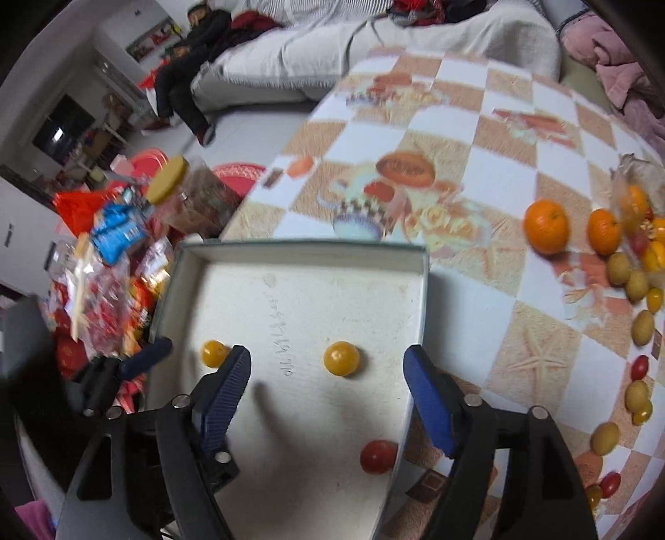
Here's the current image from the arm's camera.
What distance separates the yellow tomato near column 341, row 359 from the camera? -> 143 mm
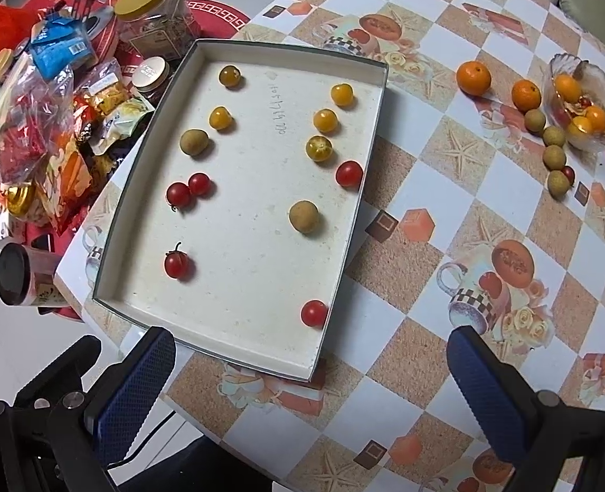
What distance separates the spot at pixel column 412, row 261 from the camera? -> 268 mm
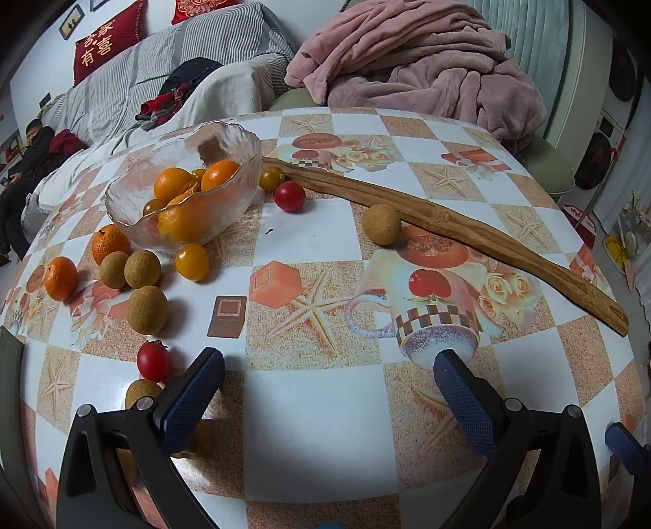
What distance separates the long wooden stick near column 447, row 221 from the camera? -> 157 mm
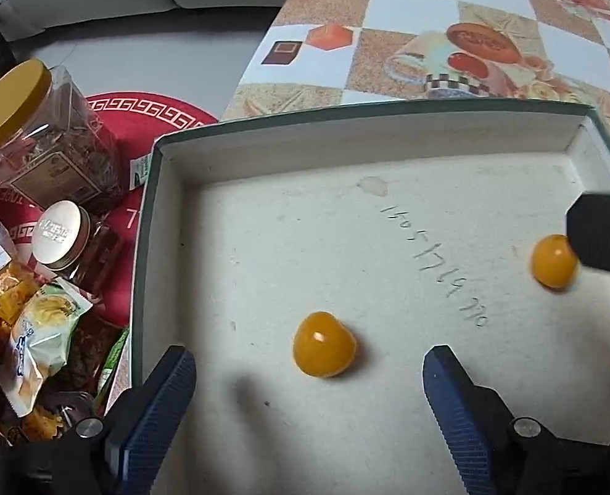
What distance separates the shallow white box near column 207, row 162 from the camera? -> 162 mm
